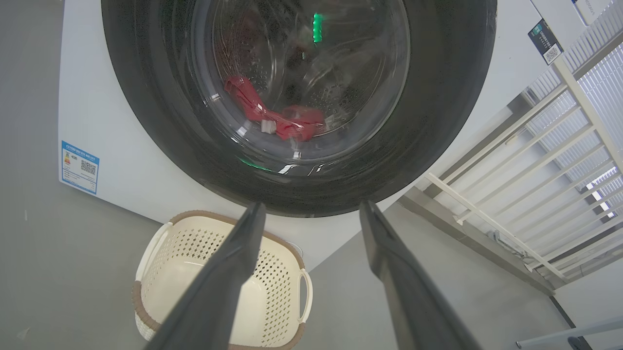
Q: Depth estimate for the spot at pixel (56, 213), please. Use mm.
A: Depth: 425 mm.
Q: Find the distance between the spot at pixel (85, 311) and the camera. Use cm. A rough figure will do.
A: That's 37 cm.
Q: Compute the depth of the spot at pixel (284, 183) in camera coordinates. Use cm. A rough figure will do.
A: Somewhere near 45 cm.
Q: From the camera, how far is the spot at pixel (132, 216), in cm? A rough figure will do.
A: Its depth is about 52 cm.
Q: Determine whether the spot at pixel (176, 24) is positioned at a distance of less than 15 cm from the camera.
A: No.
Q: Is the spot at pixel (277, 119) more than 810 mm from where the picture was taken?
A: No.
